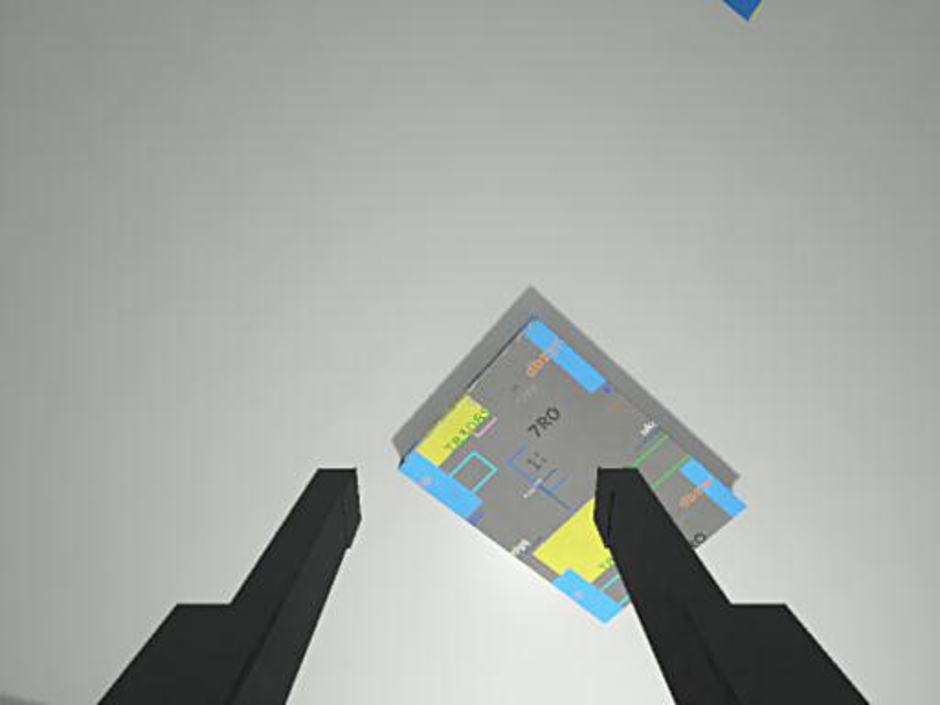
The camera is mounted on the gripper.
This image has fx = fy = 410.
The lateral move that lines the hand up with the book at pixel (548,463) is 5.5 cm right.
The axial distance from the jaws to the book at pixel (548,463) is 14.2 cm.
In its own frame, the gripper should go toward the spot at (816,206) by 23.2 cm right and 11.0 cm up.
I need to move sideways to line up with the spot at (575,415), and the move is 7.4 cm right.
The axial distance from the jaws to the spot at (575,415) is 14.3 cm.
